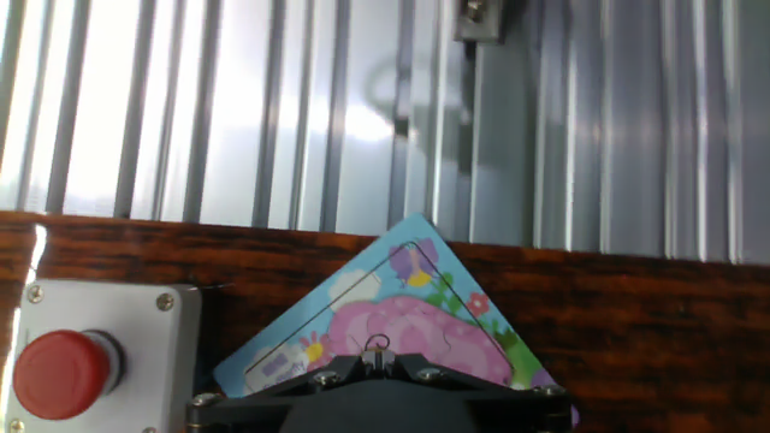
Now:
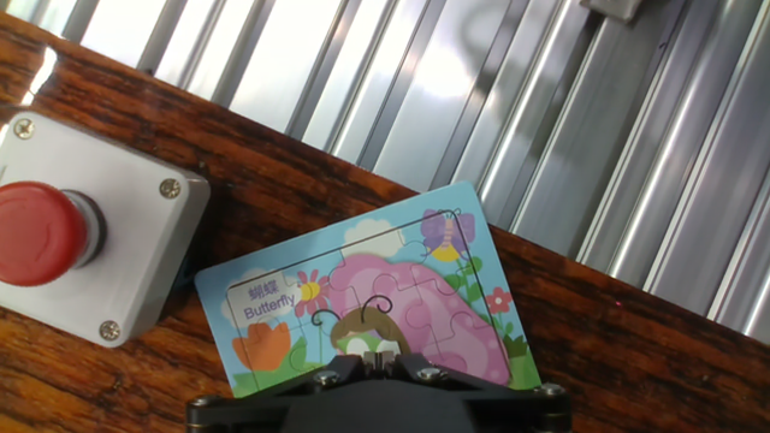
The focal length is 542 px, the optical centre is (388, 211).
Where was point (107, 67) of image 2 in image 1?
[90, 224]
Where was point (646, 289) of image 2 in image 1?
[602, 249]
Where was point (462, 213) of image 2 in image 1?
[421, 240]
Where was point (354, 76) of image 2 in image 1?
[293, 160]
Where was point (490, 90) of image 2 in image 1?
[408, 132]
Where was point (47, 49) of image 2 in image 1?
[36, 227]
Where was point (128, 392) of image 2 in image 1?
out of view
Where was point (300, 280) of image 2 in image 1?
[303, 345]
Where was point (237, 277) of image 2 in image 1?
[249, 361]
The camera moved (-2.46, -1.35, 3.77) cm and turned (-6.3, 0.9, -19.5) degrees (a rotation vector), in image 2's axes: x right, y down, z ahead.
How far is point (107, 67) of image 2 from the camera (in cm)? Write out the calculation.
Same point in image 1: (90, 224)
Lens distortion: small
With the camera's turn undone = (90, 224) rotated by (6.3, -0.9, 19.5) degrees = (98, 61)
Shift in x = 98 - 107 = -9 px, too small to triangulate
Depth by eye ~ 27.3 cm
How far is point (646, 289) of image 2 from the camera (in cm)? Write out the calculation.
Same point in image 1: (602, 249)
Lens distortion: small
With the camera's turn undone = (602, 249) rotated by (6.3, -0.9, 19.5) degrees = (576, 257)
Shift in x = 576 - 646 = -70 px
Pixels from centre = 576 - 388 = 188 px
Depth = (focal length * move right - pixels from centre * move ahead) / shift = (542 * (-2.46) - 188 * 3.77) / (-70) = (-1333.32 - 708.76) / (-70) = -2042.08 / (-70) = 29.2 cm
